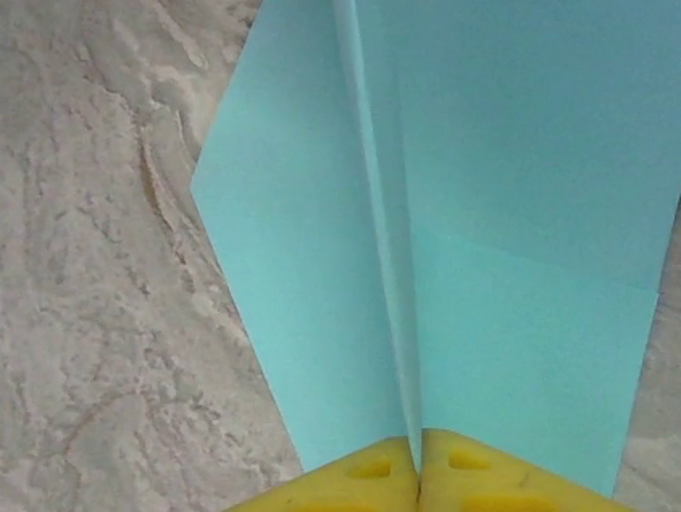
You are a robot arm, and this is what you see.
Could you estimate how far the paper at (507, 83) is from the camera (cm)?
About 11.8 cm from the camera.
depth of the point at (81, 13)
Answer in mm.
The point at (81, 13) sits about 169 mm away.
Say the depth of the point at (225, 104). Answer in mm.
It's about 144 mm away.
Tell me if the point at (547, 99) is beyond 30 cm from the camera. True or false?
False
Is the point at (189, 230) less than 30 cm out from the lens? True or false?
True
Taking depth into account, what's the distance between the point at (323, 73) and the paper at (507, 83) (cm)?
They're about 4.0 cm apart.
